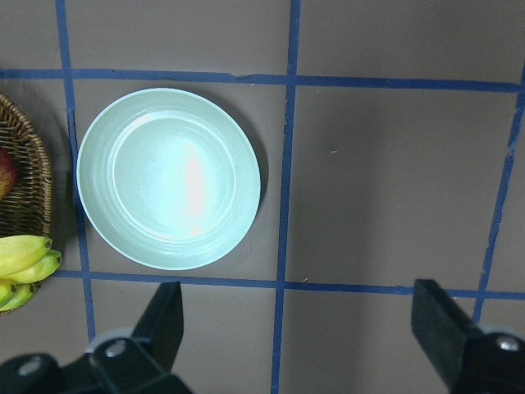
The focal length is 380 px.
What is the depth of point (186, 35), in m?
0.391
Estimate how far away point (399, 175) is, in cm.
41.9
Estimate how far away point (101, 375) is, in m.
0.089
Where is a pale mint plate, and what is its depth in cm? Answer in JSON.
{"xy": [168, 178], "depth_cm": 42.3}
